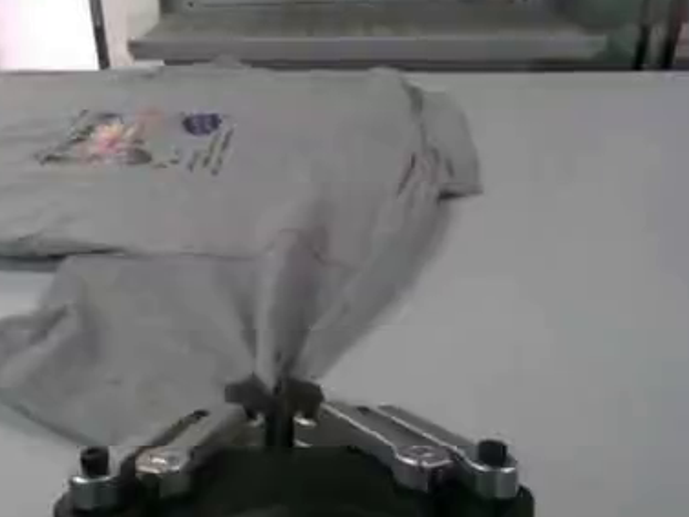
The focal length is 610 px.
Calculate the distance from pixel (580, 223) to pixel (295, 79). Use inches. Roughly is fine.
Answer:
14
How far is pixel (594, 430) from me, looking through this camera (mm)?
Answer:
225
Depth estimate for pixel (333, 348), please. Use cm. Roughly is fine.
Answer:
26
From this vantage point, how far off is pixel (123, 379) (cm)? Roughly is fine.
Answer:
23
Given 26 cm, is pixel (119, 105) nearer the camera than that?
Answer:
No
